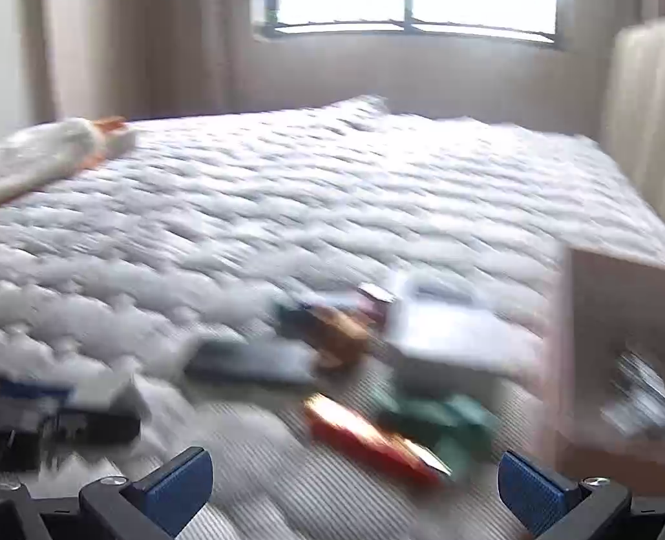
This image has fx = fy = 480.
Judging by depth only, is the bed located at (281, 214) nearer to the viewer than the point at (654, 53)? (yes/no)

yes

